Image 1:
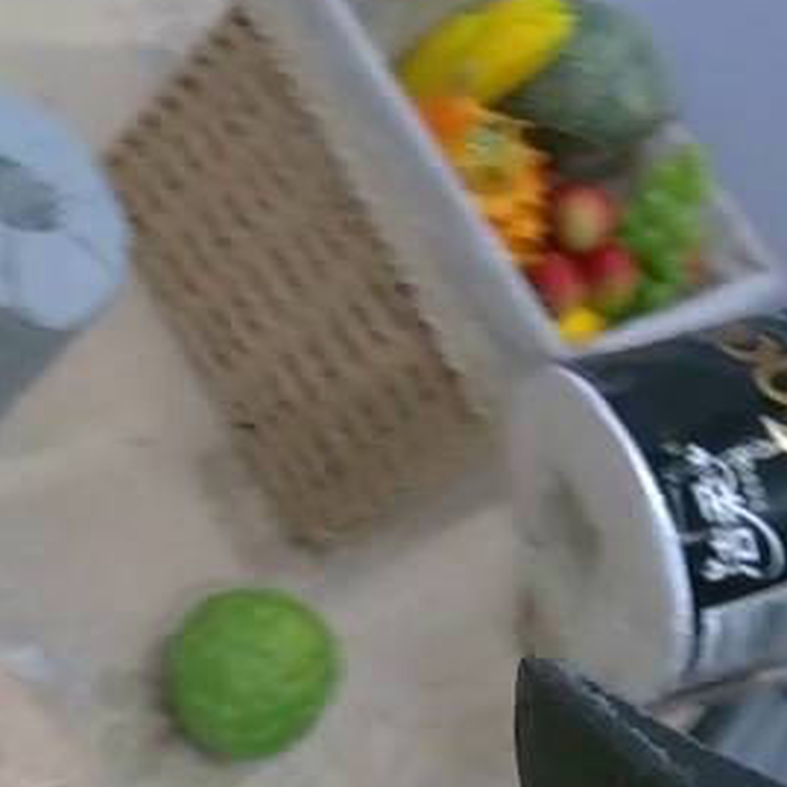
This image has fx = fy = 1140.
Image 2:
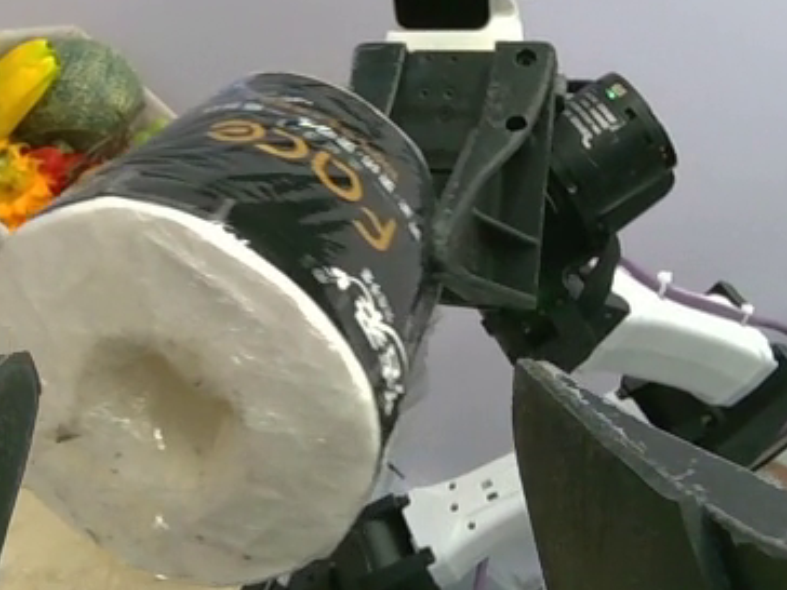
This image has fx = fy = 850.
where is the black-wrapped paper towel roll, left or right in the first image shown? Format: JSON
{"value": "right"}
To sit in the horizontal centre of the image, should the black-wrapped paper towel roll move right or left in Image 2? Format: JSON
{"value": "right"}
